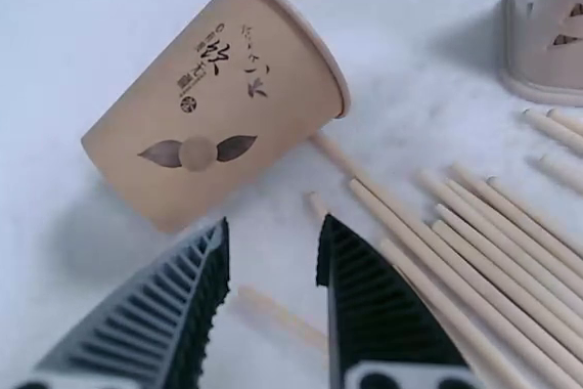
Q: Width of the tan paper cup at column 215, row 100 please.
1: 100 mm
2: 27 mm
3: 52 mm
A: 3: 52 mm
Q: how far is it the basket at column 547, row 17 to the tan paper cup at column 215, row 100
1: 113 mm
2: 189 mm
A: 1: 113 mm
Q: Before I go further, how long is the tan paper cup at column 215, row 100?
1: 44 mm
2: 77 mm
3: 136 mm
A: 2: 77 mm
